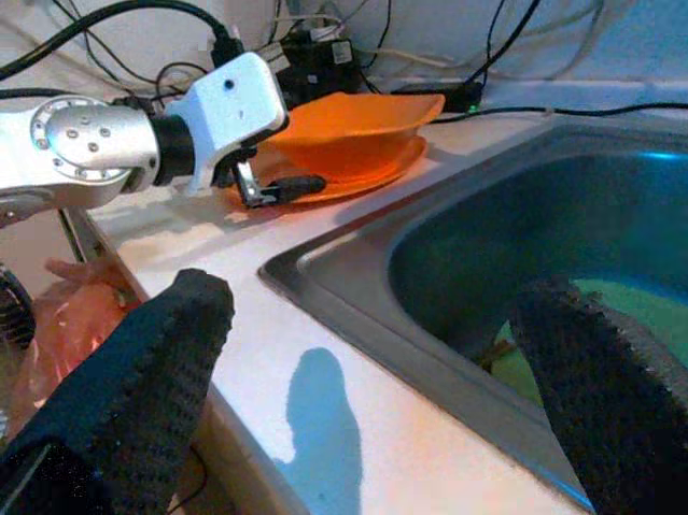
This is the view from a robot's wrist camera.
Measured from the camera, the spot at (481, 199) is 38.9 cm away.
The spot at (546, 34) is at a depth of 51.5 cm.
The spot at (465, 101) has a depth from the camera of 60.4 cm.
